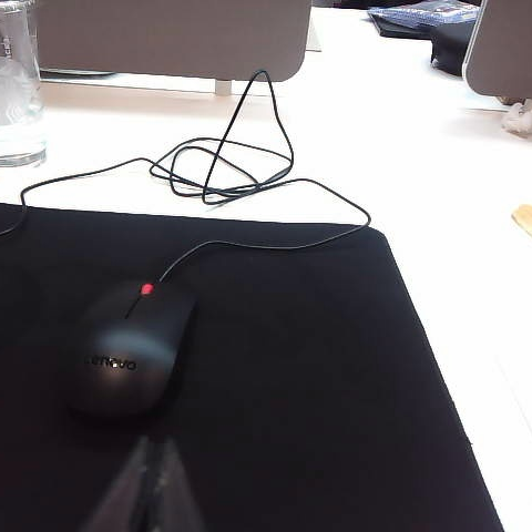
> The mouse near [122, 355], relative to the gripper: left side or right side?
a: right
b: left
b
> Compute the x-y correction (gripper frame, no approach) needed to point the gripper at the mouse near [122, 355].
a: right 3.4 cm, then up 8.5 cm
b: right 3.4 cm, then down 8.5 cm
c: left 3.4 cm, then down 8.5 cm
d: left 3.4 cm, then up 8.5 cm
c
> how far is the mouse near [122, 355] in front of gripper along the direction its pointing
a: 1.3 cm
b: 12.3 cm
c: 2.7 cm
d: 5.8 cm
b
